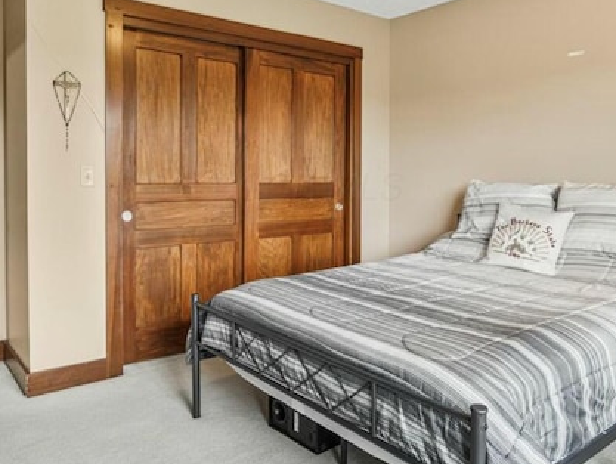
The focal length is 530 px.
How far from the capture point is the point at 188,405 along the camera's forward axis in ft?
9.10

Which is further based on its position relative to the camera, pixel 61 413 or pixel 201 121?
pixel 201 121

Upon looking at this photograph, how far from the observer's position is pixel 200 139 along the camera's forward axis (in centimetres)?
351

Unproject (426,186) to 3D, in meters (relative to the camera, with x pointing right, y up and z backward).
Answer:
(0.94, 0.37, -4.20)

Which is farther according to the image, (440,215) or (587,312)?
(440,215)

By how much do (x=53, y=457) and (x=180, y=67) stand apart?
2.28 metres

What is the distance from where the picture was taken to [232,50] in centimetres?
357

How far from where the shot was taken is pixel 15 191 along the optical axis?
9.99ft

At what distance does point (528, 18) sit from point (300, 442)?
295cm

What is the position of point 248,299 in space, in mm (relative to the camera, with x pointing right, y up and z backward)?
(-260, -290, -2365)

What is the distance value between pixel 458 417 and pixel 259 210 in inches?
103

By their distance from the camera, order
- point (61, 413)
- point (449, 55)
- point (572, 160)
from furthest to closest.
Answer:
point (449, 55) → point (572, 160) → point (61, 413)

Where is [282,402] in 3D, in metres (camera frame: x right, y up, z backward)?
(-0.10, -0.69, -2.23)

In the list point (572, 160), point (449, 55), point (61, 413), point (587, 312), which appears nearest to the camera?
point (587, 312)

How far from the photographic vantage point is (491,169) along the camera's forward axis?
147 inches

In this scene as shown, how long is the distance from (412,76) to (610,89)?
155 cm

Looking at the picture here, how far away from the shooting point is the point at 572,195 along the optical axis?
9.72ft

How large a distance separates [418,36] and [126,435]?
345 cm

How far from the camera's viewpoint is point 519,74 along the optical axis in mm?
3502

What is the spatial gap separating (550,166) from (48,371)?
3218 millimetres

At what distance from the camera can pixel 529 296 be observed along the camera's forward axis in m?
2.33

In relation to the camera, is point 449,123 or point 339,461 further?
point 449,123

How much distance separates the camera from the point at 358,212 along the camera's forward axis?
172 inches
